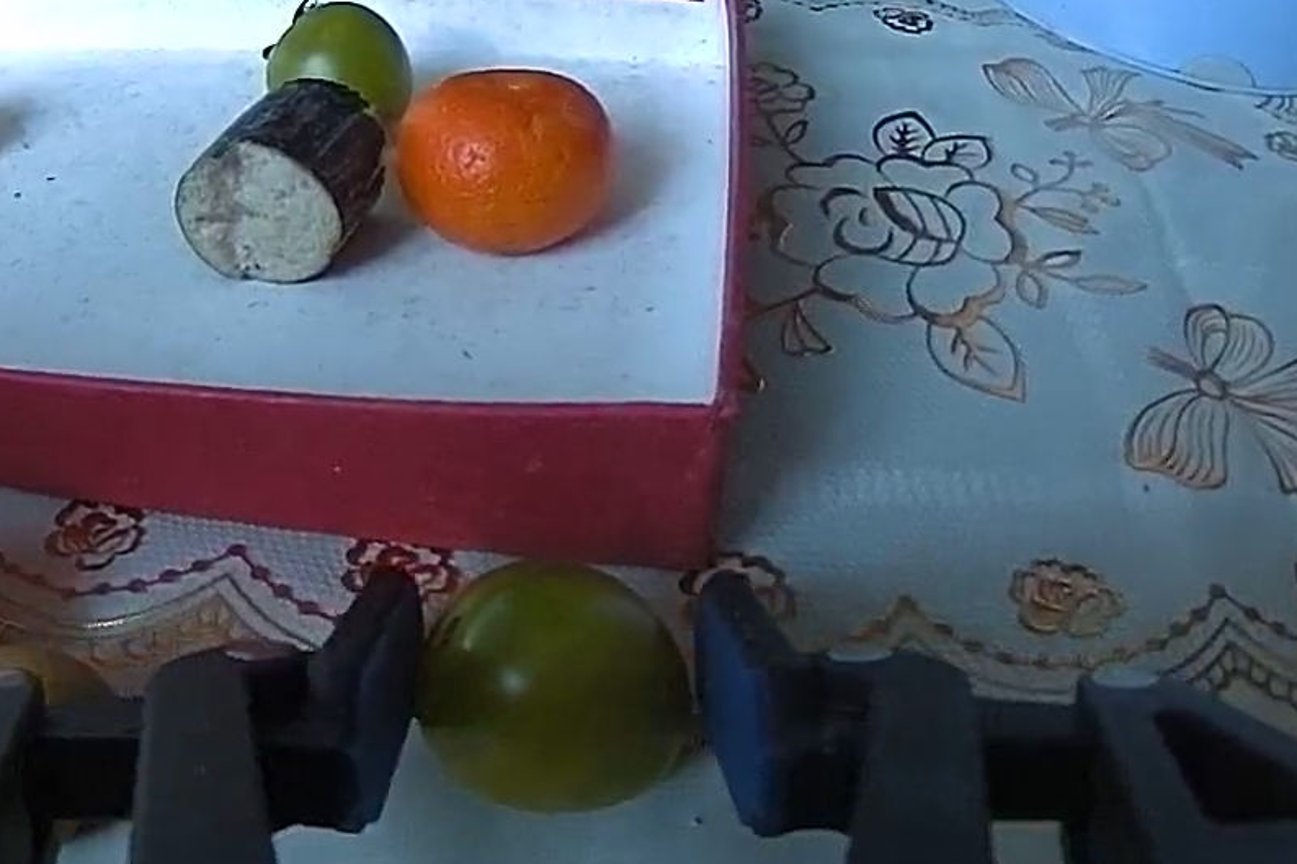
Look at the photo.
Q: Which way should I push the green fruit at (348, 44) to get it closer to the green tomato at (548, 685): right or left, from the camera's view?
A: Right
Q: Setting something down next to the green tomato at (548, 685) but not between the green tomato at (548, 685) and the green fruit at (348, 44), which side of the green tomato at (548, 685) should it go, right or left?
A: Right
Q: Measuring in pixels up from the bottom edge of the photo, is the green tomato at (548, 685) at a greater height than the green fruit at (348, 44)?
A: No
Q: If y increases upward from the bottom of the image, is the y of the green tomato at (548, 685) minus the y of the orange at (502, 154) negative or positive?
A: Negative
